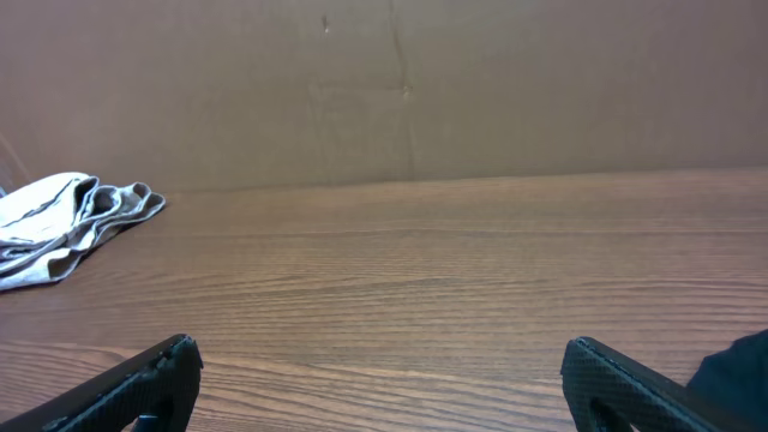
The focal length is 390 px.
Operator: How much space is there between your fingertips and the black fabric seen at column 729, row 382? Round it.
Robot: roughly 29cm
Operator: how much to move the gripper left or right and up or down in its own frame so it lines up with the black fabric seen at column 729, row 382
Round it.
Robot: 23cm right; 14cm down
